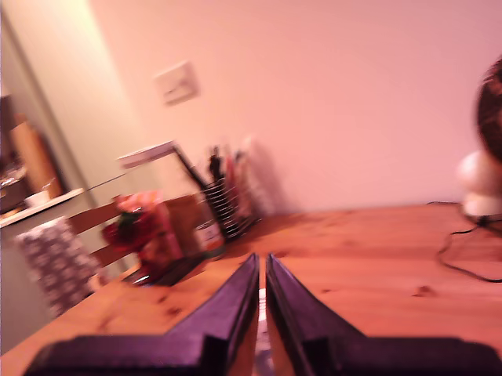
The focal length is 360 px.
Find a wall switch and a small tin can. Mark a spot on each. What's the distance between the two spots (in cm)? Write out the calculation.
Wall switch: at (177, 83), depth ~ 102.3 cm
Small tin can: at (209, 235), depth ~ 83.8 cm
Gap in the image plane ~ 42.8 cm
Depth gap = 102.3 - 83.8 = 18.5 cm
Total distance = sqrt(gap in the image plane**2 + depth gap**2) = sqrt(42.8**2 + 18.5**2) = 46.6 cm
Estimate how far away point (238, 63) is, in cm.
89.7
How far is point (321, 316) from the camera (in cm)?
8.6
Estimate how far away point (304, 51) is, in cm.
79.2
